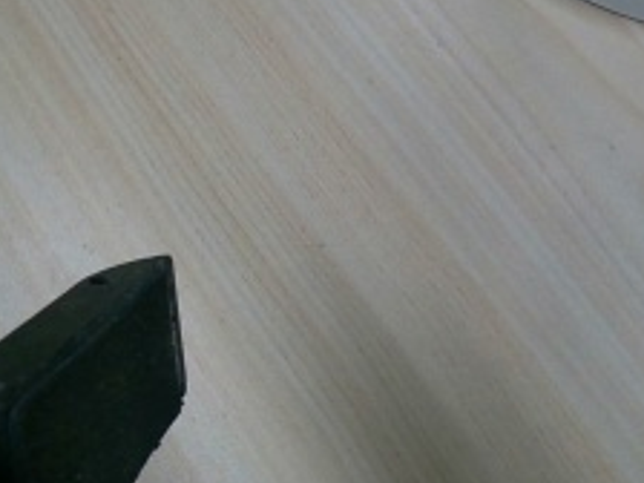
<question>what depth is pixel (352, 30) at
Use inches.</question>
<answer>Around 6.9 in.</answer>
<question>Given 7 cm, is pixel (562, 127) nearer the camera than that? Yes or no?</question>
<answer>No.</answer>
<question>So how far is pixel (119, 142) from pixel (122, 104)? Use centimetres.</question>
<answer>Around 1.1 cm.</answer>
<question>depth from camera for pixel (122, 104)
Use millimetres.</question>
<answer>Around 176 mm.</answer>
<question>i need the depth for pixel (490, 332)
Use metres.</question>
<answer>Around 0.152 m.</answer>
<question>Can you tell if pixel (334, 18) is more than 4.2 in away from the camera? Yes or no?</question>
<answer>Yes.</answer>
